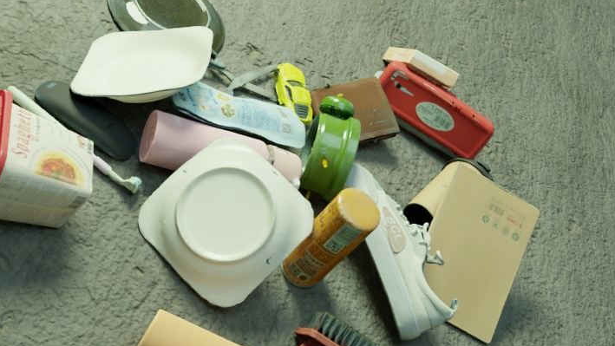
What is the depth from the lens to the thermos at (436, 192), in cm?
115.8
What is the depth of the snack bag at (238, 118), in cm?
104.1
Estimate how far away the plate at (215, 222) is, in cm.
90.0
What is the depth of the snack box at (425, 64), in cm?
129.8
